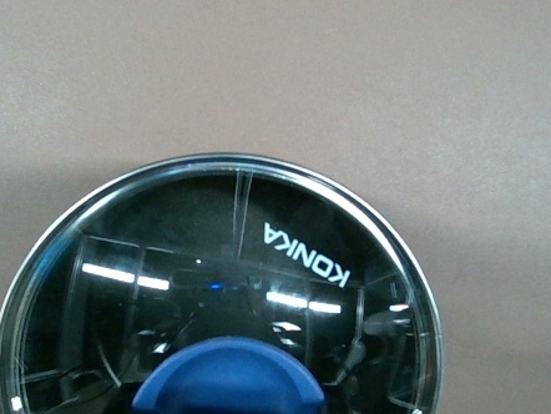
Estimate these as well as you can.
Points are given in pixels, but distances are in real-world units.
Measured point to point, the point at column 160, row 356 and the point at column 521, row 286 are 206 mm apart.
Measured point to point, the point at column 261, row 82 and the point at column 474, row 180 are 128 mm apart.
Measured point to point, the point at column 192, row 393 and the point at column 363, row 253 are 87 mm apart.
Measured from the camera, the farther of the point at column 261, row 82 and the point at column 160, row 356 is the point at column 261, row 82.
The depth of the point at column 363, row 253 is 191 mm.
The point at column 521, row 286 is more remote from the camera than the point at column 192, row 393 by 138 mm.
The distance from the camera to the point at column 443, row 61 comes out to 266 mm.
